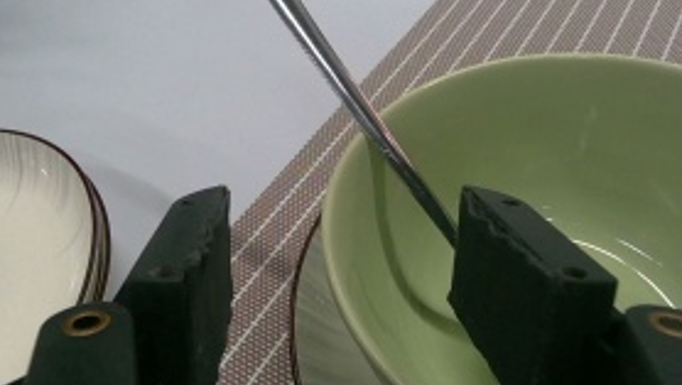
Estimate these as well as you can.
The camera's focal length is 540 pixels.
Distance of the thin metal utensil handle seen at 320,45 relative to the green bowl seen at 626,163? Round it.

0.10 metres

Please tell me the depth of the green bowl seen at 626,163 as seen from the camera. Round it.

0.17 metres

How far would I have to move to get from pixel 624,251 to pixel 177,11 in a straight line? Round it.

0.31 metres

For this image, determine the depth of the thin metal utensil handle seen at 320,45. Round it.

0.15 metres

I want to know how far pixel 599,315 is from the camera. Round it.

0.07 metres

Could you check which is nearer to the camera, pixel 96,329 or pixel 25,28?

pixel 96,329

